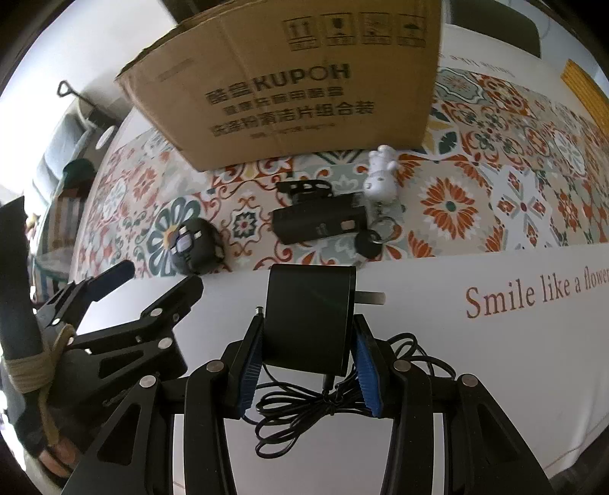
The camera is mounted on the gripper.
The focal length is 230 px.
How far apart, point to point, are the surface at (490, 380) and the surface at (168, 289)? My estimate is 307 millimeters.
How far apart, point to point, are the surface at (330, 455) and the surface at (209, 167)? My estimate is 295 millimeters.
How far apart, point to point, are the surface at (295, 340) and the surface at (364, 211)? My estimate is 97 millimeters.
closer one? the surface at (295, 340) / the surface at (490, 380) The surface at (295, 340) is in front.
The surface at (364, 211) further away than the surface at (235, 347)? Return a boolean. true
